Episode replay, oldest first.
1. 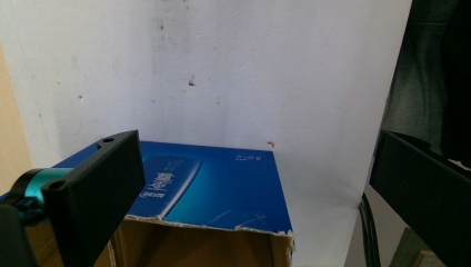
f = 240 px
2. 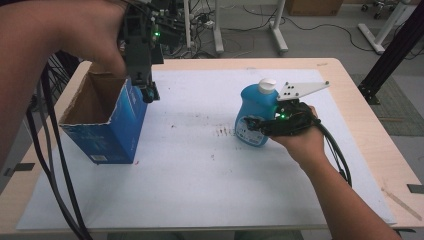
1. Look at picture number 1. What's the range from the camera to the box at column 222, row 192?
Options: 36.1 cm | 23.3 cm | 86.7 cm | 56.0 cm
23.3 cm
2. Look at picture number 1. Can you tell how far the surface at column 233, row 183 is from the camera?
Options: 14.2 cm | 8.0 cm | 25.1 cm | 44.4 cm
25.1 cm
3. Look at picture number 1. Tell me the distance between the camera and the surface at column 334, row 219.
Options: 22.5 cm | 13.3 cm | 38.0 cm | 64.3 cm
38.0 cm
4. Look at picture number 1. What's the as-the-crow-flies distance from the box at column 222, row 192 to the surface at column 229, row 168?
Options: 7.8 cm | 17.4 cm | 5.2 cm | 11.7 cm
5.2 cm
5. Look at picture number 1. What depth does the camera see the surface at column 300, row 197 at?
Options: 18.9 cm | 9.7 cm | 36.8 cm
36.8 cm
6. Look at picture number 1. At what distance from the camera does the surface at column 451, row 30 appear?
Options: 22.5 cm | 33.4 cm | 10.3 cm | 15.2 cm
33.4 cm
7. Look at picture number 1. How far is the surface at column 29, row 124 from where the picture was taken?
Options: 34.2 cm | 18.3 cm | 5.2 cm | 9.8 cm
34.2 cm
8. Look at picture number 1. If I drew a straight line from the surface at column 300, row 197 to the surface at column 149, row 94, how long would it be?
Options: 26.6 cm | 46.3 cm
26.6 cm
